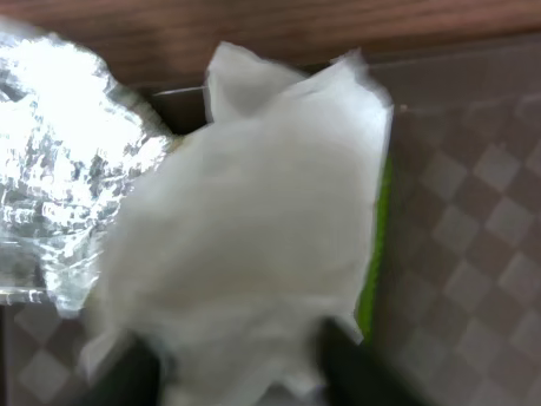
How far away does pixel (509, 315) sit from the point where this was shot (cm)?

~12.3 centimeters

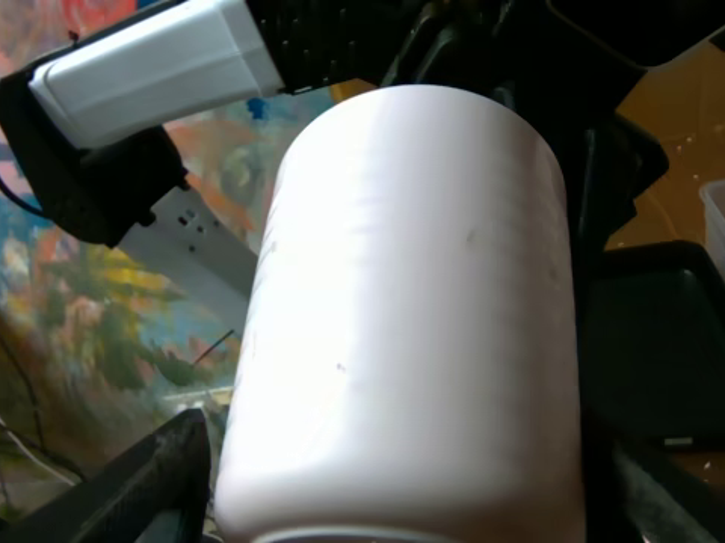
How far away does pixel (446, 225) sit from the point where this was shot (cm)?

~8.4 centimeters

